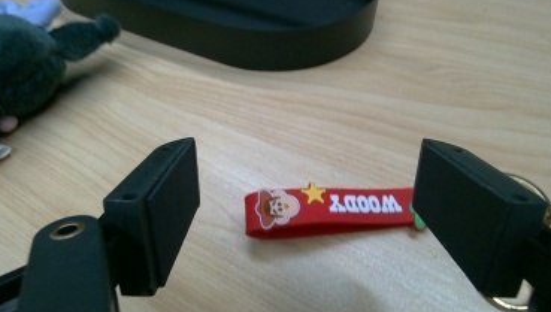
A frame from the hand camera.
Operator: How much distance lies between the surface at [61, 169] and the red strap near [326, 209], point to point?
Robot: 0.134 m
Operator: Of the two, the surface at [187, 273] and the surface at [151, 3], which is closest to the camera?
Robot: the surface at [187, 273]
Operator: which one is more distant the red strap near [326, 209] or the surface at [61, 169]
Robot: the surface at [61, 169]
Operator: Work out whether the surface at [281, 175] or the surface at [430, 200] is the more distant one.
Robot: the surface at [281, 175]
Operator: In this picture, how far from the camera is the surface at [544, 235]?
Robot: 0.067 m
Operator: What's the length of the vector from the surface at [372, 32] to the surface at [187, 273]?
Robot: 0.206 m
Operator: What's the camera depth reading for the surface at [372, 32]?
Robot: 0.237 m
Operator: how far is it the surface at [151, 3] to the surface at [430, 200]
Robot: 0.272 m
